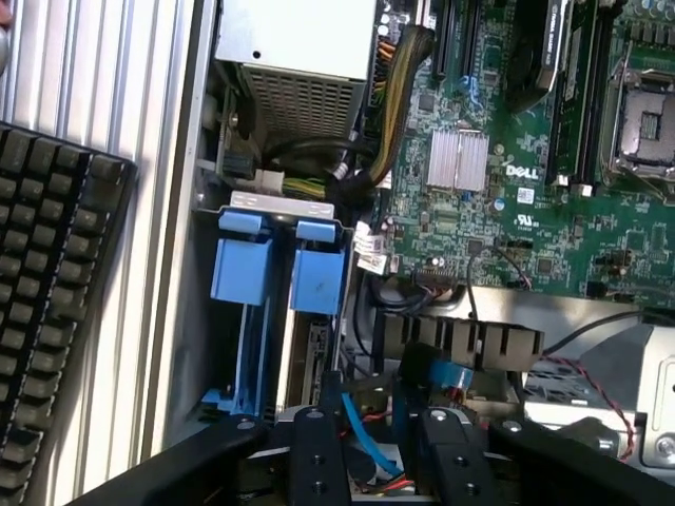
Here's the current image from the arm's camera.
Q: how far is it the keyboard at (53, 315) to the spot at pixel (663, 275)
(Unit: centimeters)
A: Around 47.9 centimeters, point to point.
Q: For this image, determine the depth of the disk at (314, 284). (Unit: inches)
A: The disk at (314, 284) sits about 7.1 inches away.
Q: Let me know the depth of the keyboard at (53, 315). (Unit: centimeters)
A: Roughly 30.2 centimeters.
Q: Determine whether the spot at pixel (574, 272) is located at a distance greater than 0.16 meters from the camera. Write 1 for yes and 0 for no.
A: 1
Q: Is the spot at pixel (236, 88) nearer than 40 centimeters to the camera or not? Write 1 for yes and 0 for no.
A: 1
